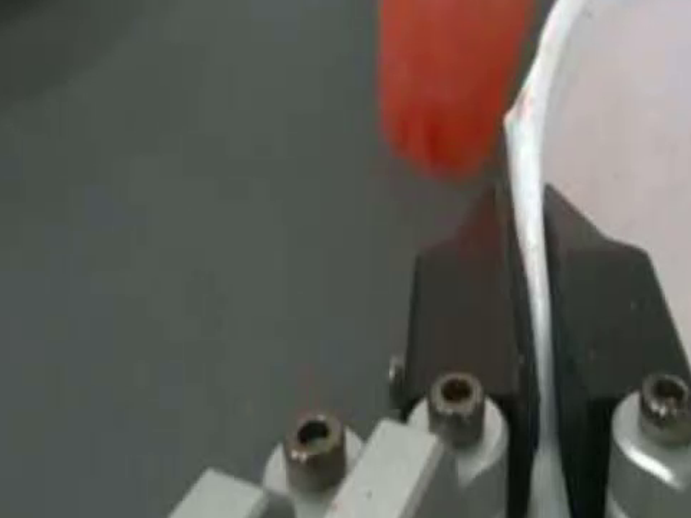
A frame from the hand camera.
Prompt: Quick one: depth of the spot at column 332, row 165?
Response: 306 millimetres

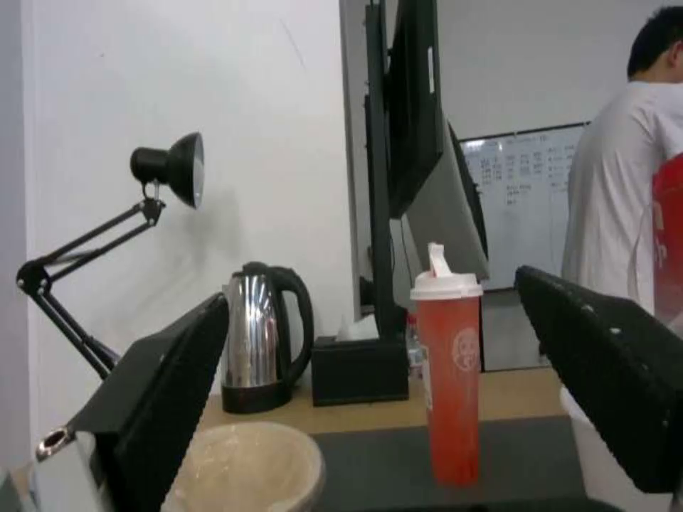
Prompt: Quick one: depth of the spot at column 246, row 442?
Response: 417 millimetres

